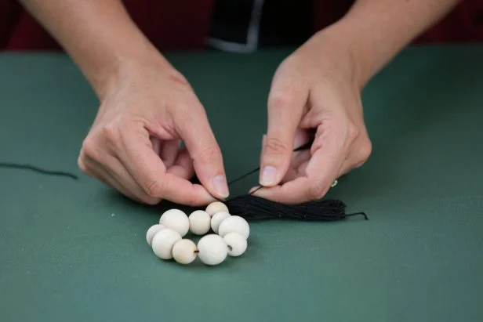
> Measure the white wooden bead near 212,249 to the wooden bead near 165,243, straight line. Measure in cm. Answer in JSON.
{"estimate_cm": 3.5}
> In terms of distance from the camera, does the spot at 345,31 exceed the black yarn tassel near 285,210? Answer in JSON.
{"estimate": true}
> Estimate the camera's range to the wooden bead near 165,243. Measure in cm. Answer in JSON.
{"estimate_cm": 77.6}
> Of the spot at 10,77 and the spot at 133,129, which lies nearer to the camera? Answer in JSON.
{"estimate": "spot at 133,129"}
